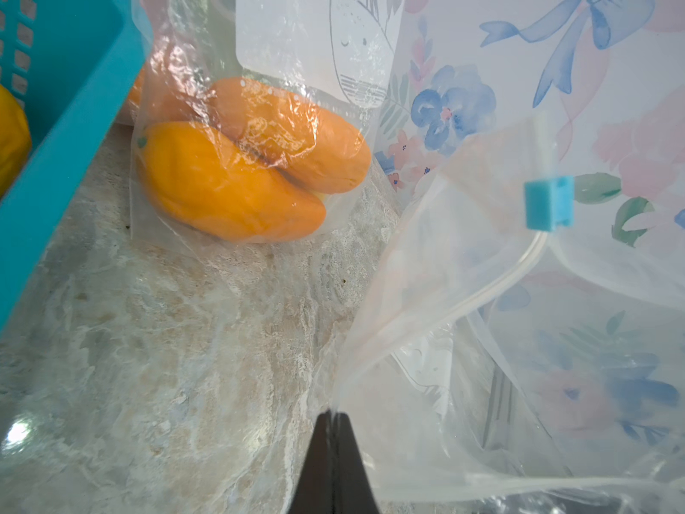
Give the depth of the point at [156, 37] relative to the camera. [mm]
About 159 mm.

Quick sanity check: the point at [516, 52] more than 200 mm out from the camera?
Yep

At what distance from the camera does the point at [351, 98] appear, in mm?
About 248 mm.

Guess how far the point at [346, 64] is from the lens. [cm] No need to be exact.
I'd say 24 cm.

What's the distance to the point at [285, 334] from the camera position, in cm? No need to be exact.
That's 26 cm.

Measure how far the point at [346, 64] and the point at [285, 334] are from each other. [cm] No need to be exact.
Close to 22 cm.

